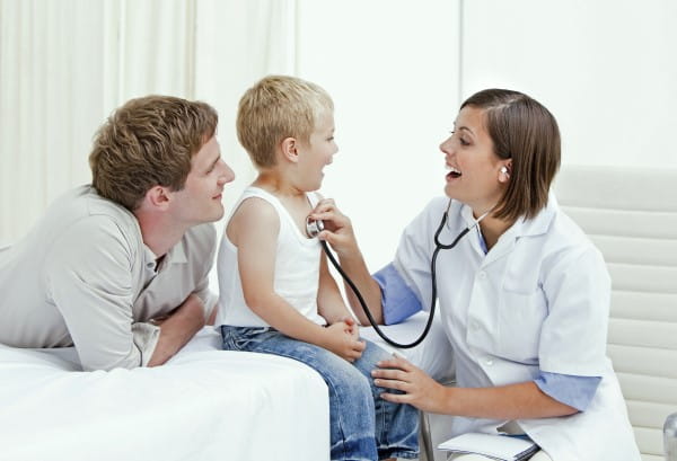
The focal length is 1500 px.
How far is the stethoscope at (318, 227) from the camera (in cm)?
271.7
